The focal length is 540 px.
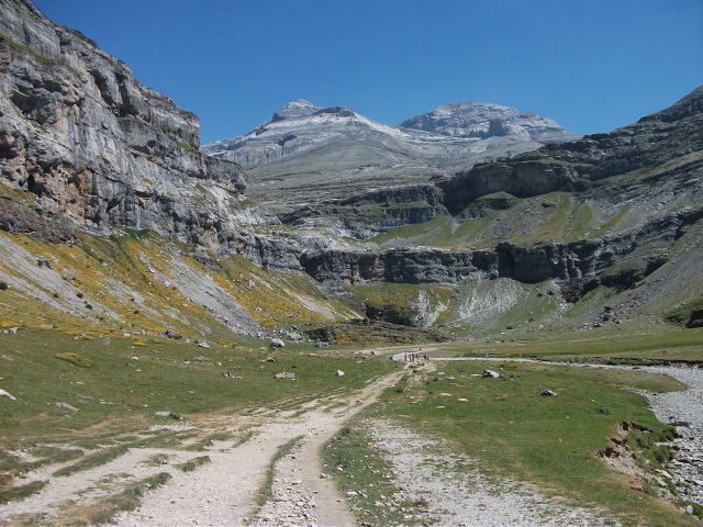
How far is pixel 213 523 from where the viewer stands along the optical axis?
17797 mm

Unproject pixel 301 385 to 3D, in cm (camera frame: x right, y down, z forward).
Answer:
(-585, 1434, 6275)

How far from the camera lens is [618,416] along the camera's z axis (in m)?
41.7

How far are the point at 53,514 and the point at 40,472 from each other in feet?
18.2

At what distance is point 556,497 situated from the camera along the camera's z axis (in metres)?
22.7

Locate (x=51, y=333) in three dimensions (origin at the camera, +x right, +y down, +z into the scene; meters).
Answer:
(-32.51, 7.55, 57.97)

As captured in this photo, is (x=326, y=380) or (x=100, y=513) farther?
(x=326, y=380)

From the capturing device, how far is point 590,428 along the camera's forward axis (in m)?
37.0

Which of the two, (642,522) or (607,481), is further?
(607,481)

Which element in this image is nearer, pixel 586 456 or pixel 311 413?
pixel 586 456

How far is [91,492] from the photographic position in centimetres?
1955

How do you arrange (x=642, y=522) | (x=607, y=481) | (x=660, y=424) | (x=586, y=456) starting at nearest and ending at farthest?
(x=642, y=522) < (x=607, y=481) < (x=586, y=456) < (x=660, y=424)

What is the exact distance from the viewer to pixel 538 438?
34.3m

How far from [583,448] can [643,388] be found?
116 feet

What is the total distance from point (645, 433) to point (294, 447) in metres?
25.1

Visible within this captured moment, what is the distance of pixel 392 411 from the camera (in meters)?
48.1

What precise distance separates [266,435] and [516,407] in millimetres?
22862

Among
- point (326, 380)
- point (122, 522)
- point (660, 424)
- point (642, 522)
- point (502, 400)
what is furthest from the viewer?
point (326, 380)

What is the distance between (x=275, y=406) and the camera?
161 feet

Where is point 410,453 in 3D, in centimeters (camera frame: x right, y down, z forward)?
(341, 1107, 3111)

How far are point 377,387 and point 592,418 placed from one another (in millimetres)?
29683

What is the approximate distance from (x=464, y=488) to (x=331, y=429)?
1591 centimetres

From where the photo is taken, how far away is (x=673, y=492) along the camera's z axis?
26031 mm
